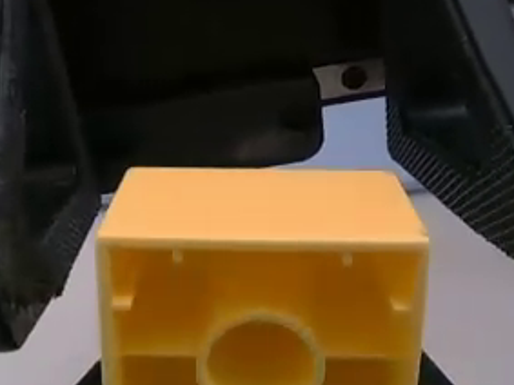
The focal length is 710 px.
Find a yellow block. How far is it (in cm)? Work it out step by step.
Position in the image: (262, 215)
Edges: (102, 363), (420, 363)
Span in the image = 420 - 102 = 318 px
Actual span ~ 3.3 cm
Depth = focal length * actual span / span in the image = 710 * 3.3 / 318 = 7.4 cm
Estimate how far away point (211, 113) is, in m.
0.151
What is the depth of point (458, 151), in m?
0.106
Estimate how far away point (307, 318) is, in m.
0.072
